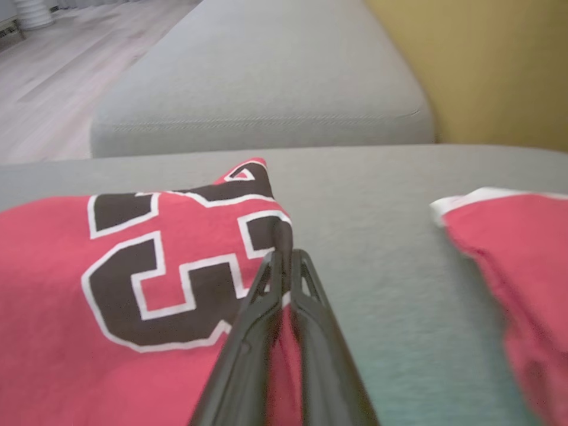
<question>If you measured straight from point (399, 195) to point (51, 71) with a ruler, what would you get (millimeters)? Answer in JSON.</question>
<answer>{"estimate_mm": 2138}</answer>
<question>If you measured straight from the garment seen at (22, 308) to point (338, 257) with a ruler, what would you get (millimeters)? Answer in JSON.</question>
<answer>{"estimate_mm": 155}</answer>
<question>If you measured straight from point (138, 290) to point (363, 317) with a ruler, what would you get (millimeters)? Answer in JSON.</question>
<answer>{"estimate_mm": 115}</answer>
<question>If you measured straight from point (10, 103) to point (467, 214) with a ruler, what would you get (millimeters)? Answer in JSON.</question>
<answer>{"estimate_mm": 1945}</answer>
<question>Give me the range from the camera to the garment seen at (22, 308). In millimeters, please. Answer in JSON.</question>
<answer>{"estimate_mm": 98}</answer>
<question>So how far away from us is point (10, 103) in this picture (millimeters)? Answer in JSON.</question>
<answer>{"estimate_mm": 1383}</answer>
